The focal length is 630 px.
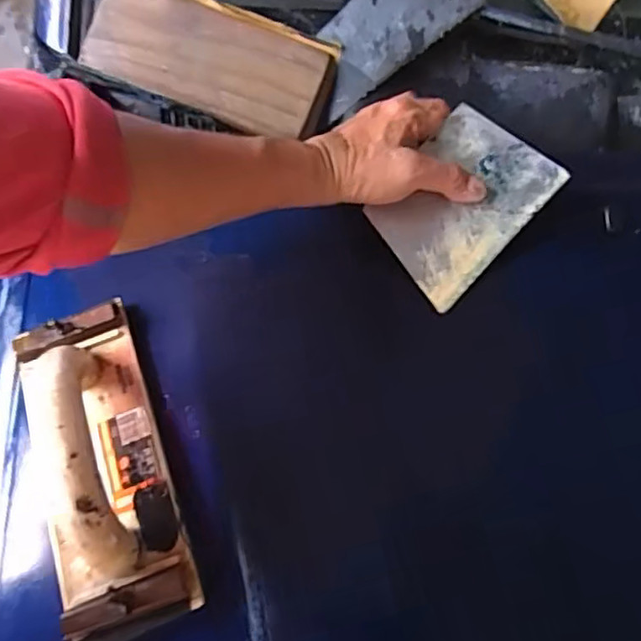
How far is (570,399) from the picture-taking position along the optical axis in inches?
21.12

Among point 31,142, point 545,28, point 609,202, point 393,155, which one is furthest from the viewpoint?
point 545,28

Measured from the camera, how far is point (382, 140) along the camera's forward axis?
0.460m

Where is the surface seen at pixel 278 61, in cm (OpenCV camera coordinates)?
(-3.8, -24.2, 60.0)

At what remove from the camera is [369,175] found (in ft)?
1.492

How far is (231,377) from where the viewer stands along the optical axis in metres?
0.525

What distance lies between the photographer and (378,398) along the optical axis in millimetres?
543

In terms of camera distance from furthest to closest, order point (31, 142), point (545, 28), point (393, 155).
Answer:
point (545, 28) → point (393, 155) → point (31, 142)

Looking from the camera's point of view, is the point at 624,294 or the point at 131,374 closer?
the point at 131,374

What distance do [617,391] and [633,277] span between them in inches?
3.89

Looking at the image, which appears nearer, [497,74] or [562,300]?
[562,300]

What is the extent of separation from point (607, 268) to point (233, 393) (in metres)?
0.325

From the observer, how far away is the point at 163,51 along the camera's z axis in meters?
0.617

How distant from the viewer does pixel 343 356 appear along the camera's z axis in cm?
53.7

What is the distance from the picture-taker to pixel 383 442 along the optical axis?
54.3 cm

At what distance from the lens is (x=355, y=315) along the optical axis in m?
0.530

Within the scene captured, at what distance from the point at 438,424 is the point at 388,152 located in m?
0.234

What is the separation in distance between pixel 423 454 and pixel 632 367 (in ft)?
0.631

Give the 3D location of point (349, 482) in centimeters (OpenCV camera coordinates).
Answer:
(2.6, 13.9, 54.3)

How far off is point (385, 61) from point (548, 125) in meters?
0.173

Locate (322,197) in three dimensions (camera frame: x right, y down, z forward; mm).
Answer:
(3, -87, 454)

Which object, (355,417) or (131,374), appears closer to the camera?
(131,374)

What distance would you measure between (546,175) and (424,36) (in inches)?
7.62
